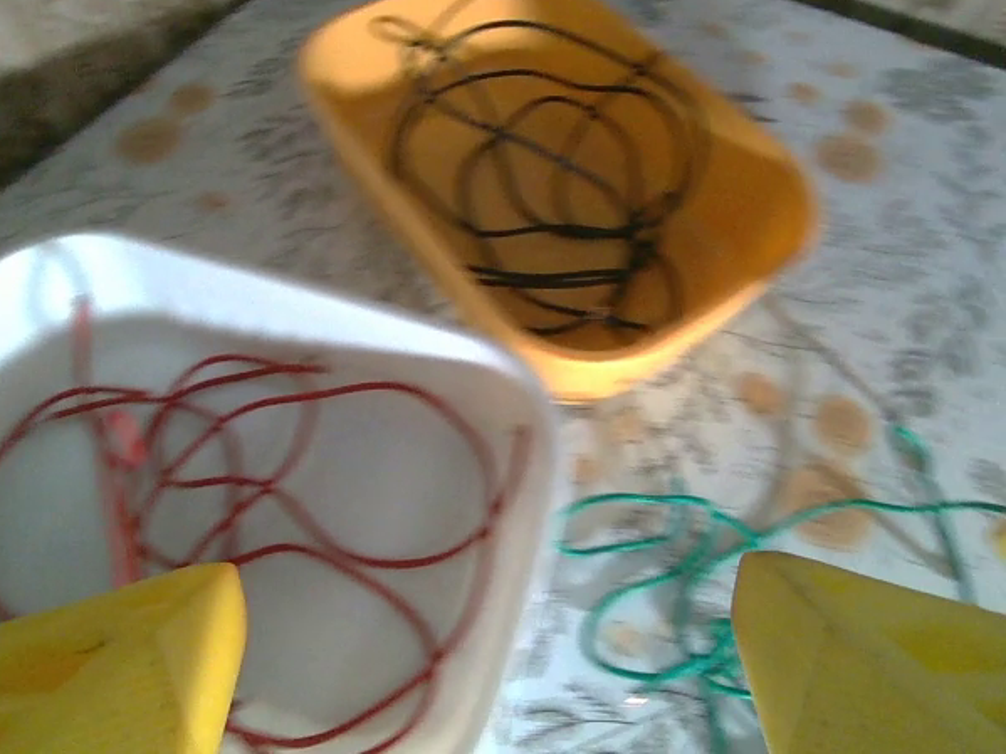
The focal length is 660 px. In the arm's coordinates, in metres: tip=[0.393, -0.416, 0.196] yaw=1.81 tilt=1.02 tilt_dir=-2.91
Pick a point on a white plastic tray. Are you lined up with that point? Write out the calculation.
White plastic tray: pixel (388, 481)
Where the gripper would land if lowered vertically: (483, 691)
Offset right in the image ≈ -0.040 m
Offset up in the image ≈ 0.082 m
Image right, in the arm's axes = (cos(yaw), sin(yaw)) = (cos(1.81), sin(1.81)) = (-0.237, 0.972)
Image up, in the arm's axes = (-sin(yaw), cos(yaw)) = (-0.972, -0.237)
Move = offset right · image right + offset up · image up = -0.040 · (-0.237, 0.972) + 0.082 · (-0.972, -0.237) = (-0.070, -0.058) m
Target = tip + move = (0.393, -0.416) + (-0.070, -0.058) = (0.323, -0.474) m
Distance to move = √((-0.070)² + (-0.058)²) = 0.091 m
Lined up (within 0.02 m)? 0.091 ≥ 0.02, so no
